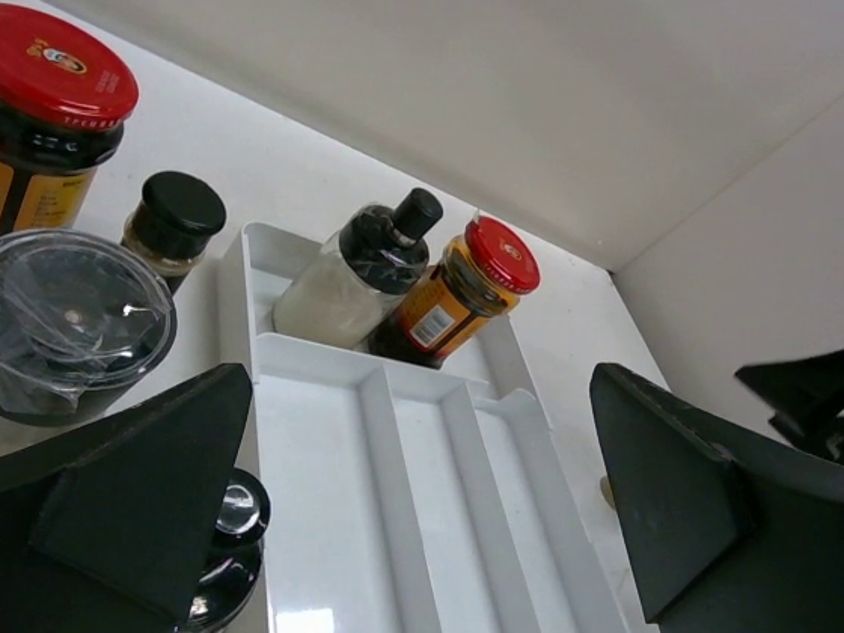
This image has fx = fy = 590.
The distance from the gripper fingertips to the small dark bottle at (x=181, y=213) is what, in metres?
About 0.18m.

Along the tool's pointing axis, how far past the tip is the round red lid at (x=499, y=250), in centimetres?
20cm from the fingertips.

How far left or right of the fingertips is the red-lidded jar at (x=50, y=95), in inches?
6in to the left or so.

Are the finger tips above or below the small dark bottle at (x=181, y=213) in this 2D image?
The finger tips appear below the small dark bottle at (x=181, y=213) in the 2D image.

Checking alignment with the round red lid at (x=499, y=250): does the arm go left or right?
From what I can see, right.

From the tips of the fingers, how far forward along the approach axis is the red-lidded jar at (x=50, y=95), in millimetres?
The red-lidded jar at (x=50, y=95) is 129mm ahead.

